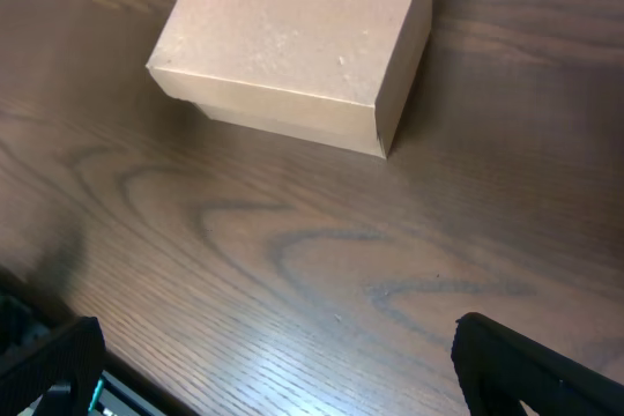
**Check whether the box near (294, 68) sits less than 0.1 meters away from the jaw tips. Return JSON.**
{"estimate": false}

